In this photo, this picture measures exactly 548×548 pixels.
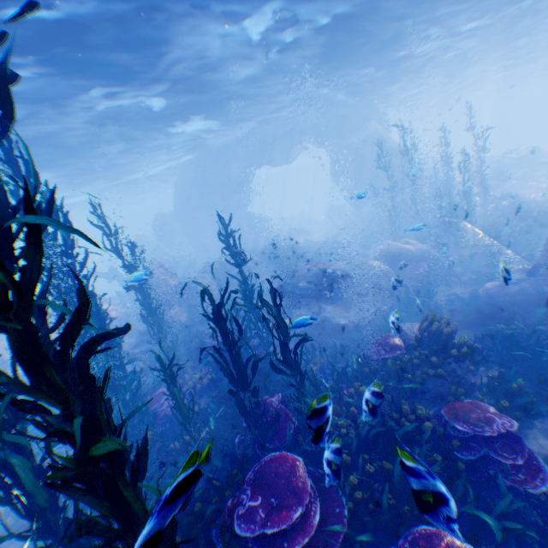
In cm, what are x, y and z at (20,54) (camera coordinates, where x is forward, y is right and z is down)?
(893, -825, -716)

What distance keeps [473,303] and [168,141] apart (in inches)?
913

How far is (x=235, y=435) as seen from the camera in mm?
6879

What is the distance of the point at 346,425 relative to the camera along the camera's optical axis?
230 inches

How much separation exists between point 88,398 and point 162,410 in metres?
7.91

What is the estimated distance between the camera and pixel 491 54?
24.2 metres

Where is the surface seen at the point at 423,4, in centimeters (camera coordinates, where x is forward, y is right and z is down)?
(1299, 708, -1277)

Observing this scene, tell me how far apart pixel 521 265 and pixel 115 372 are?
15.0 m

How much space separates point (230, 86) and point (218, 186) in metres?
16.1

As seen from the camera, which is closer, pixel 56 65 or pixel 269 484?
pixel 269 484

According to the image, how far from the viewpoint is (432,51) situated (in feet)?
63.8

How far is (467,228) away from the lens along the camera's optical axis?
13727 mm

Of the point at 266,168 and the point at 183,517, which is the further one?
the point at 266,168

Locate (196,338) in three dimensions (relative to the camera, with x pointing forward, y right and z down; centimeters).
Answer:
(1259, -356, 297)

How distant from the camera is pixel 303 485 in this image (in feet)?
13.6

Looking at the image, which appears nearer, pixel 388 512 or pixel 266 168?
pixel 388 512

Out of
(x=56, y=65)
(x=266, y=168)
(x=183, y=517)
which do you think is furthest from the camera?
(x=266, y=168)

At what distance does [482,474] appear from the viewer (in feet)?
15.8

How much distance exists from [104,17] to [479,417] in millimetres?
14330

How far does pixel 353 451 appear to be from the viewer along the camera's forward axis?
5250 millimetres

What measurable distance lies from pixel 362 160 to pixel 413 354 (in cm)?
2517

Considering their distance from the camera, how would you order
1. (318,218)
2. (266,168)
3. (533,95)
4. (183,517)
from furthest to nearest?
(533,95) → (266,168) → (318,218) → (183,517)

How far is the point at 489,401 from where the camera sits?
6520mm
